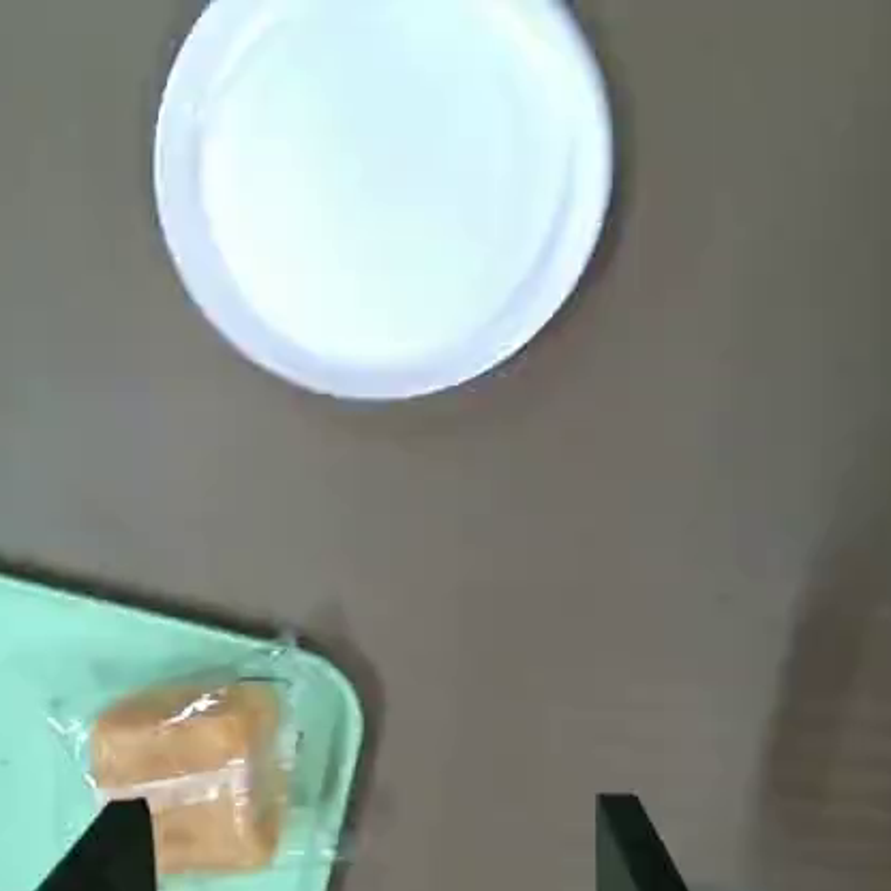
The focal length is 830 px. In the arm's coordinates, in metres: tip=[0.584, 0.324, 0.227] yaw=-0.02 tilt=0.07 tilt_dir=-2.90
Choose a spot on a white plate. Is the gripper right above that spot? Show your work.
White plate: pixel (384, 172)
Going straight down, the gripper lands at: (441, 572)
Gap right in the image ~ -0.021 m
Gap up in the image ~ 0.172 m
Image right, in the arm's axes = (cos(yaw), sin(yaw)) = (cos(-0.02), sin(-0.02)) = (1.000, -0.020)
Image up, in the arm's axes = (-sin(yaw), cos(yaw)) = (0.020, 1.000)
Move = gap right * image right + gap up * image up = -0.021 * (1.000, -0.020) + 0.172 * (0.020, 1.000) = (-0.018, 0.172) m
New position = tip + move = (0.584, 0.324) + (-0.018, 0.172) = (0.566, 0.496) m
Length of the move = sqrt((-0.018)**2 + 0.172**2) = 0.173 m
Lined up (within 0.02 m)? 0.173 >= 0.02, so no
